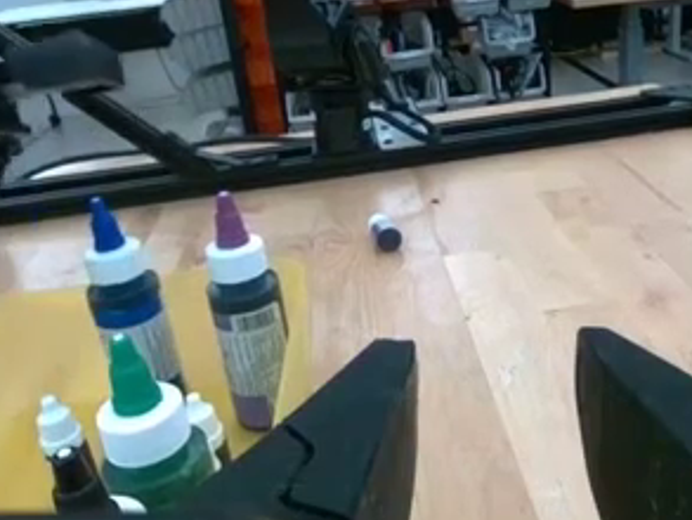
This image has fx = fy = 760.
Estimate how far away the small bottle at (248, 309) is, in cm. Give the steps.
Physical size ≈ 3.2 cm
Opposite edges: (214, 316), (281, 303)
Size in the image = √((281 − 214)² + (316 − 303)²) = 68 px
Distance from the camera = focal length × physical size ÷ size in the image = 760 × 3.2 ÷ 68 = 35.8 cm
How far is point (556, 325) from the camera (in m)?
0.446
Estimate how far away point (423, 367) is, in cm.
41.8
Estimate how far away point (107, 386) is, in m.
0.429
